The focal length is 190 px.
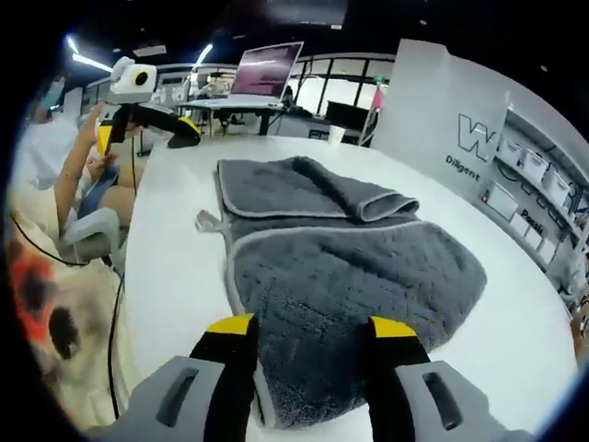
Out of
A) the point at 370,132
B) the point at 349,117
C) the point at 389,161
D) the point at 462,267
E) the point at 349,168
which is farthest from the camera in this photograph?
the point at 349,117

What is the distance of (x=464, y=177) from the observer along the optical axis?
1799 millimetres

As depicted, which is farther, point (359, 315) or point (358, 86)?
point (358, 86)

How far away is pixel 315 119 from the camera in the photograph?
2.408 meters

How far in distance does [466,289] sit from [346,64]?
177.91 inches

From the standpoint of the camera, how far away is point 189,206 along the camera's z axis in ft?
0.731

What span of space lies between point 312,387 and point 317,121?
105.98 inches

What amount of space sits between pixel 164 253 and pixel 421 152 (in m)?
2.794

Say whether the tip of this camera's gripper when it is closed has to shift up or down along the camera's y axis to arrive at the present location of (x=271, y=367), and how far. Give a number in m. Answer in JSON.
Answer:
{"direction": "down", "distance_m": 0.022}

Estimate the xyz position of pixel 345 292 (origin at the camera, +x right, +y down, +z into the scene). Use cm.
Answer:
(3.4, 5.2, 15.1)

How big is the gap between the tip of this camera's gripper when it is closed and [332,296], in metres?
0.020

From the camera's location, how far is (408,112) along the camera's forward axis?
200.2cm

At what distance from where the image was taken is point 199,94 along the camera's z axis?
10.002 ft

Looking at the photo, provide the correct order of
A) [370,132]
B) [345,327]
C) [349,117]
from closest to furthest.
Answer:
[345,327] → [370,132] → [349,117]

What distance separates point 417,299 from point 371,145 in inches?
110.11

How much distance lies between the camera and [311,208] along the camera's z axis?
0.253 m

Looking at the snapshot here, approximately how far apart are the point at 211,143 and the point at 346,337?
59.1 centimetres

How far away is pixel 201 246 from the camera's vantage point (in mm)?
175

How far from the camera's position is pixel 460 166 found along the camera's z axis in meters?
1.801

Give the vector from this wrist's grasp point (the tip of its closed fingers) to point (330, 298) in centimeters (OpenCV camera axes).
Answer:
(0.9, -0.2, 1.4)

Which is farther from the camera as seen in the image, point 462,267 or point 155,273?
point 462,267

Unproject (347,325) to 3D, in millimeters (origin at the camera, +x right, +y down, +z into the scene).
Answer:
(30, 68, 123)

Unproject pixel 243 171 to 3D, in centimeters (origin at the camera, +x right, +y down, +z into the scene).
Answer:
(-9.9, -9.3, 29.8)

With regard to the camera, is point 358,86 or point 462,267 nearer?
point 462,267

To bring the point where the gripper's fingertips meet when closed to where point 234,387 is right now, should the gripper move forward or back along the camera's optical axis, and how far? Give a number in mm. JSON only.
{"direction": "back", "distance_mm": 76}

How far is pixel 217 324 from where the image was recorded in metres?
0.087

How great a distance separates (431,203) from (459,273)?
0.358 meters
